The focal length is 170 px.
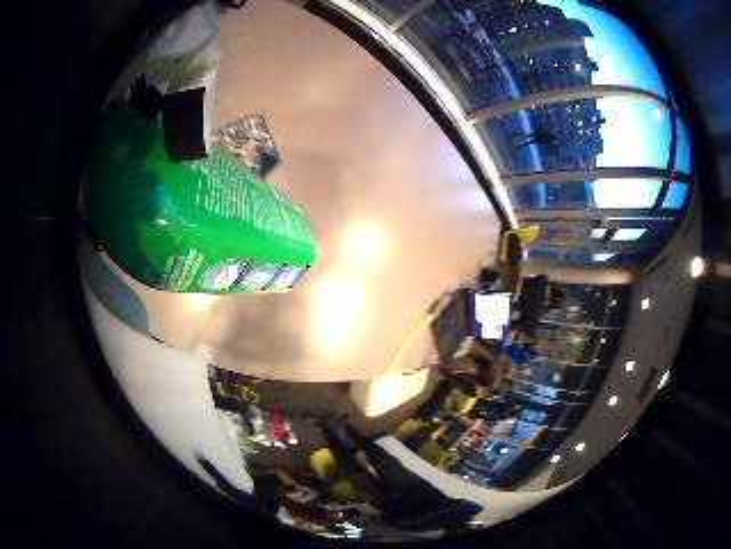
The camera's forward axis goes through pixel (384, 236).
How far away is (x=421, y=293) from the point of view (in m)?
0.56

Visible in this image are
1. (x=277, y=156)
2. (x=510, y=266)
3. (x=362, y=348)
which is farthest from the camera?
(x=510, y=266)

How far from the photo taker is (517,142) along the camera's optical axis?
175.1 centimetres

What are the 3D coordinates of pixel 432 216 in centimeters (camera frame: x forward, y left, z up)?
(60.1, -15.2, 4.6)

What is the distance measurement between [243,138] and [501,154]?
108.68 inches

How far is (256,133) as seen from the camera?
24.8 cm

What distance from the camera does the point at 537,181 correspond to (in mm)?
2032

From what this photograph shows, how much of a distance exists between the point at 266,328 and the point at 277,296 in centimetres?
7.6

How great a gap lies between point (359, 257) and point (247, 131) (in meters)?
0.36

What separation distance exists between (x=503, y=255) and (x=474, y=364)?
154.8cm

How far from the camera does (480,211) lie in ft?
2.97

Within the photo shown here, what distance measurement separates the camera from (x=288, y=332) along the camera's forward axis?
0.967ft

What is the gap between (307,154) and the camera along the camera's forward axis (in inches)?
12.75

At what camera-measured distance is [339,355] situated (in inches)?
14.37

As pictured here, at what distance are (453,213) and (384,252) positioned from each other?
1.273ft

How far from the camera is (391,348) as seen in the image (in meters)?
0.48

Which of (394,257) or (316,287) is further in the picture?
(394,257)

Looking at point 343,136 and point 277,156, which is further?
point 343,136

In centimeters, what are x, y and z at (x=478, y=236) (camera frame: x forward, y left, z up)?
(88.2, -48.5, -4.2)

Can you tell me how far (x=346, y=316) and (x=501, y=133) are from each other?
2498mm

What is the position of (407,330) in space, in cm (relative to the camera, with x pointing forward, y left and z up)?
(52.2, -5.9, -33.8)

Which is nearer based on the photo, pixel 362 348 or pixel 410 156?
pixel 362 348

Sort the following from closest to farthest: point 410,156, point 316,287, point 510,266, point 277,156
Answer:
1. point 277,156
2. point 316,287
3. point 410,156
4. point 510,266
